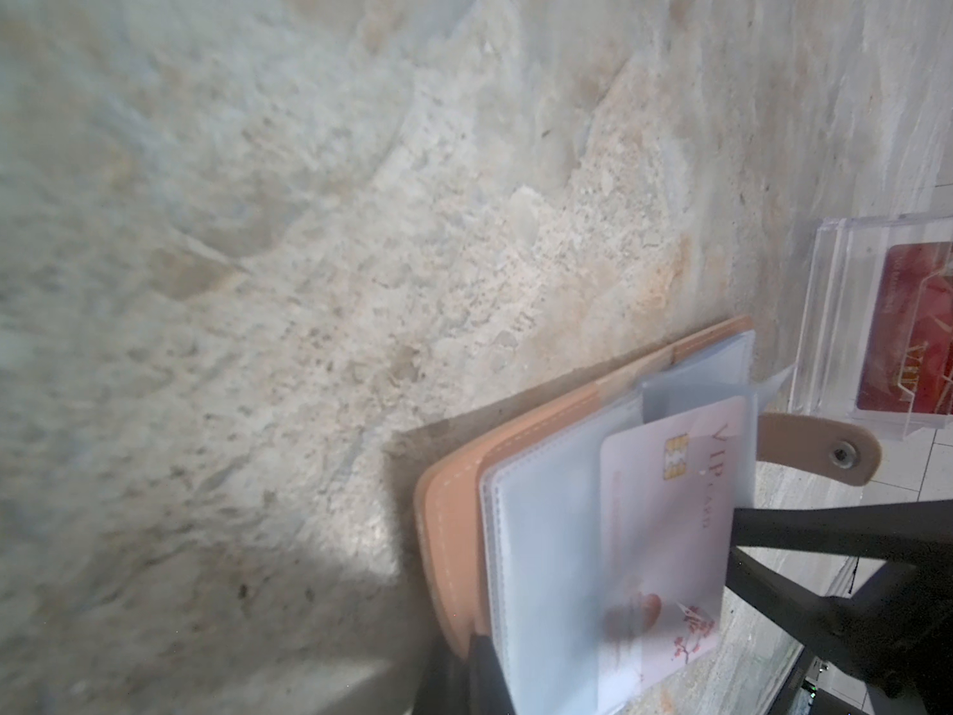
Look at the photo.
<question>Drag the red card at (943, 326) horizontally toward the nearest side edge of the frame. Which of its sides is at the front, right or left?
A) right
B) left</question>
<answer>A</answer>
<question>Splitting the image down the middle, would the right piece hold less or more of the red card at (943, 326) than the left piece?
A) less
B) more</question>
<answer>B</answer>
